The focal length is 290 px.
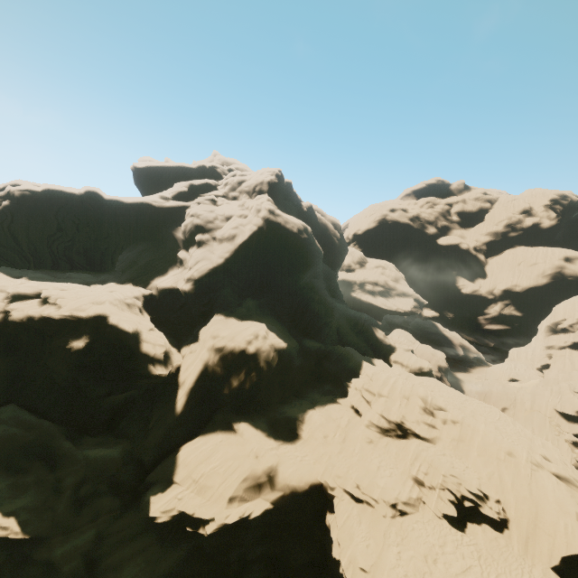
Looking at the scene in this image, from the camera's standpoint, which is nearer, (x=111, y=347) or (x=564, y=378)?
(x=111, y=347)

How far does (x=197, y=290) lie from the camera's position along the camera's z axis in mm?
34312

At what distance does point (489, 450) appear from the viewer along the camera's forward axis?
75.1 ft

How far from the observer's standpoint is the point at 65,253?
130 feet

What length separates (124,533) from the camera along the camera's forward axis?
19.2 m

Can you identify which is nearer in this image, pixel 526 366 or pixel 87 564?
pixel 87 564

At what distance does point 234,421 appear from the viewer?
25.4 m

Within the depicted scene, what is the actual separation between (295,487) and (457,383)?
6250 cm

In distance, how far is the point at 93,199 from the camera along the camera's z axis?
4081 cm

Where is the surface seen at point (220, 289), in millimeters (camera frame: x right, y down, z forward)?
(-8383, 56, 35531)

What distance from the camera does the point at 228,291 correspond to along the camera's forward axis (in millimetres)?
35906

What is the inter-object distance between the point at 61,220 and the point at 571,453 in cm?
8199

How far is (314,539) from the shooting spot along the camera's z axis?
20.7 meters

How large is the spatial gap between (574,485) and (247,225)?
135 ft

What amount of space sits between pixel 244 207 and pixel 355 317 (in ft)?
92.9

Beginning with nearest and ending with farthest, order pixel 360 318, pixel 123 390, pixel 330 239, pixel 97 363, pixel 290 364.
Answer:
pixel 97 363 → pixel 123 390 → pixel 290 364 → pixel 360 318 → pixel 330 239

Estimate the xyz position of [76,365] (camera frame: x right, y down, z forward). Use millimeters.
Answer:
(-17180, 6164, 23344)

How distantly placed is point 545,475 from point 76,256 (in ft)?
181

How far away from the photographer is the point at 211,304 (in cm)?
3434

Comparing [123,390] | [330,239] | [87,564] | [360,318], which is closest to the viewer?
[87,564]

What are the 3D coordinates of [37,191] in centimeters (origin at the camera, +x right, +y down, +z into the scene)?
(-3449, -1331, 3962)

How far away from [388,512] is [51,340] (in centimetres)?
2953

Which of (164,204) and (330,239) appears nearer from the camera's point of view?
(164,204)
